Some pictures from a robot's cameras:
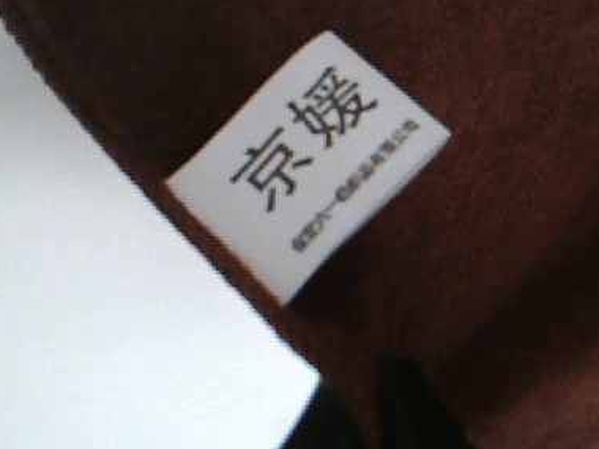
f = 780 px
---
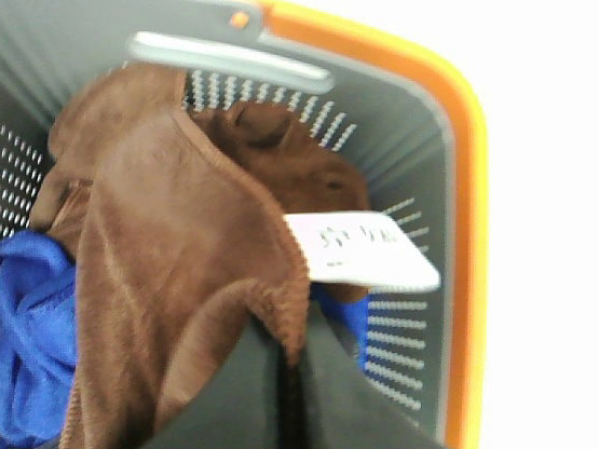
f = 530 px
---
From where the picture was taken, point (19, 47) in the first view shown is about 139 mm away.
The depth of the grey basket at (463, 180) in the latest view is 263 mm.
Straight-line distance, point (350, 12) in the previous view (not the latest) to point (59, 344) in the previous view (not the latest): 98 mm.
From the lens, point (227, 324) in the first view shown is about 174 mm away.
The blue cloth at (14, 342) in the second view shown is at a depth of 308 mm.
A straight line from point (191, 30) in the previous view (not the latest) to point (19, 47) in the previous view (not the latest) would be 31 mm long.
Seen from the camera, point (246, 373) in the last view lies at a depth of 87 mm.
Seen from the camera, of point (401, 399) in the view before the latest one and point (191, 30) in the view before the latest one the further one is point (191, 30) in the view before the latest one.
